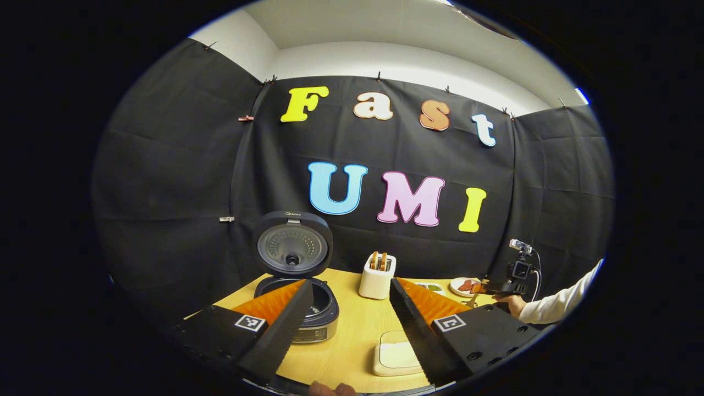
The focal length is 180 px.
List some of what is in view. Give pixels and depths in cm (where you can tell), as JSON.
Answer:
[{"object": "rice cooker", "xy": [315, 334]}, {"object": "toaster", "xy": [377, 278], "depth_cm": 63.8}]

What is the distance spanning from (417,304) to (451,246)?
1007 millimetres

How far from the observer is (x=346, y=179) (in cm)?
98.4

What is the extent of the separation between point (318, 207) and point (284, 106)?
847mm

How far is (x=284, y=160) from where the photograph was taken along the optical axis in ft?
3.363

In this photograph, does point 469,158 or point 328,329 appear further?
point 469,158

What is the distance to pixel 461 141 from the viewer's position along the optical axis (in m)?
0.885

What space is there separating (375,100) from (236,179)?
1061 millimetres

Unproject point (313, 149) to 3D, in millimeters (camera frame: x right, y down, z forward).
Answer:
(-256, -353, 1005)

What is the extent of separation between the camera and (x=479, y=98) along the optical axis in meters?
0.864

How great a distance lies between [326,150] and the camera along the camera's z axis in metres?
0.997

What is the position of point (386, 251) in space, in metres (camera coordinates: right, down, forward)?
(0.172, 0.320, 0.969)

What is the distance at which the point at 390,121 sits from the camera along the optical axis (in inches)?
37.46

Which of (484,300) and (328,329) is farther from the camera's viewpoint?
(484,300)

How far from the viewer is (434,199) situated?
3.035ft

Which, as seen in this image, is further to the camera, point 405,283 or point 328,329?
point 328,329

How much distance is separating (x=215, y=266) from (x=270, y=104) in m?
1.315

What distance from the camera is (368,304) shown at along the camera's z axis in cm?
61.1
